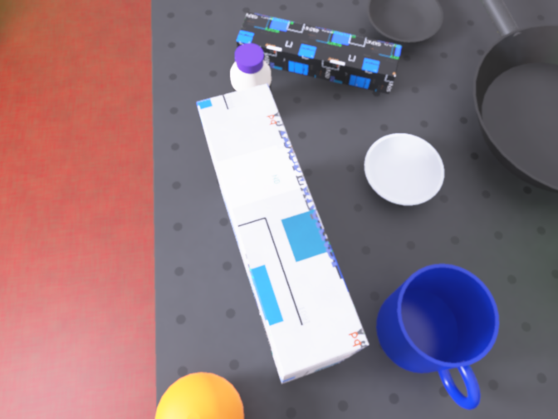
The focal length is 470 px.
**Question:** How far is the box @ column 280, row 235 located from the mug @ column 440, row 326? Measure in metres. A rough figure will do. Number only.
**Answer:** 0.24

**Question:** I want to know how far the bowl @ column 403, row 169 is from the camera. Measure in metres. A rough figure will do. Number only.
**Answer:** 0.54

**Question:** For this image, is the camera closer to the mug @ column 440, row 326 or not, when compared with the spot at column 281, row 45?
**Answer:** yes

